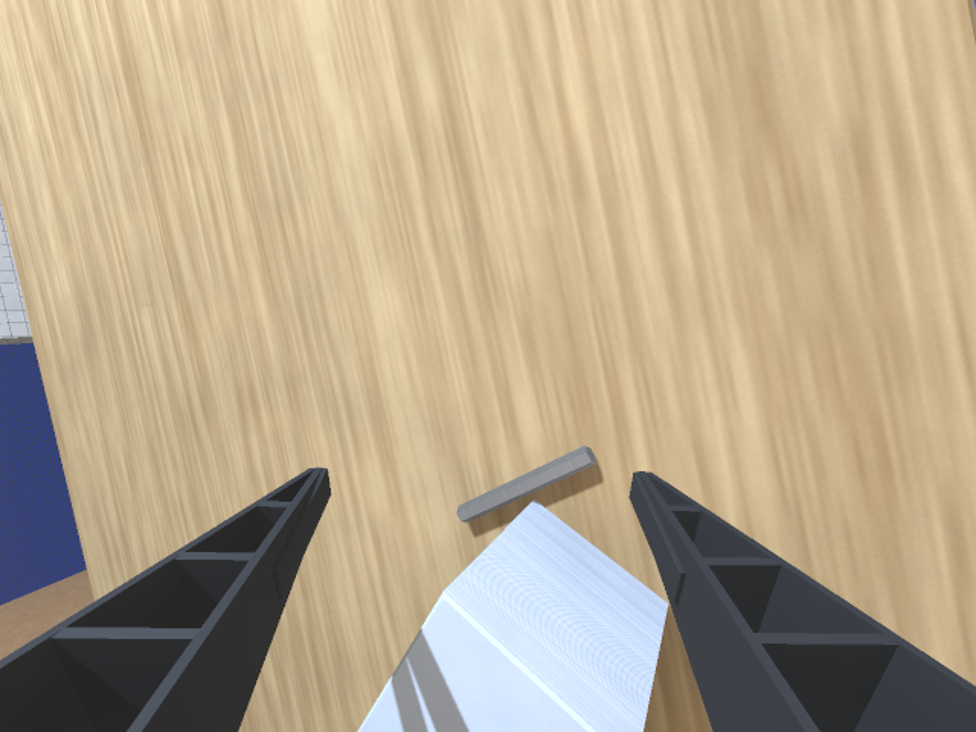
I need to center on the block near [529, 642]. Shift left or right? -> right
which direction should the robot hand go, and how much, to face the driver bit near [526, 484] straight on -> right: 0.017 metres, then down: 0.035 metres
What's the horizontal offset of the spot at pixel [354, 664] from the tool tip in this view? -> left: 0.067 metres
